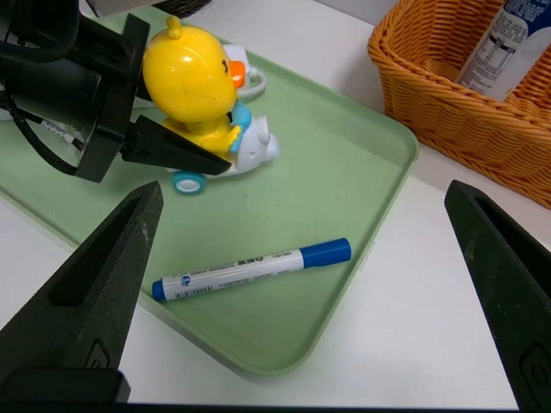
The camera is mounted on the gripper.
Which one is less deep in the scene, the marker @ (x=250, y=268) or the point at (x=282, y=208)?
marker @ (x=250, y=268)

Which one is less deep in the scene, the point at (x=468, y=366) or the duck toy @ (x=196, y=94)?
duck toy @ (x=196, y=94)

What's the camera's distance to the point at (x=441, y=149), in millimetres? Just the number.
360

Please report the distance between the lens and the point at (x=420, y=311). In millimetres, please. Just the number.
275

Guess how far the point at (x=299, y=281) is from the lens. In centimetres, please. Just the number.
27.7

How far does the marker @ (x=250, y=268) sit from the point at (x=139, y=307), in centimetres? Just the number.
8.2

